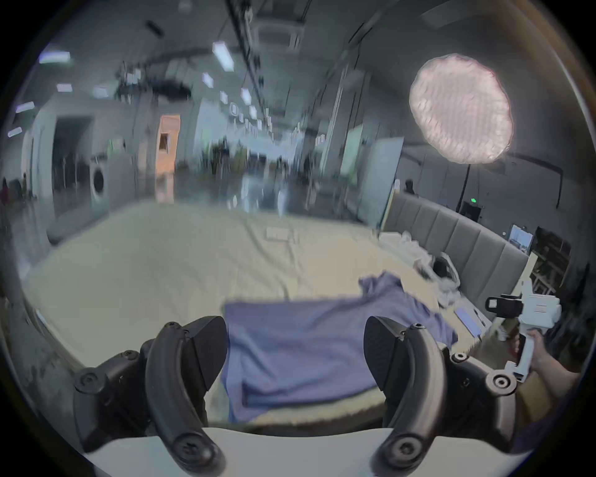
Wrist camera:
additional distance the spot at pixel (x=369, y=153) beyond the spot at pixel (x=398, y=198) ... 2.31 m
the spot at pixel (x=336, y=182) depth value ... 3.68 m
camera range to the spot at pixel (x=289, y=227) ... 1.03 m
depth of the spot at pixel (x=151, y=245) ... 0.52 m
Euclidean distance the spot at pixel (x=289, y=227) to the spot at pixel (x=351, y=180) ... 3.42 m
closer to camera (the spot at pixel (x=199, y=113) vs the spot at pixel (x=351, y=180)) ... The spot at pixel (x=351, y=180)
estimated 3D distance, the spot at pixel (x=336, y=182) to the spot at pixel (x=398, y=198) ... 2.65 m
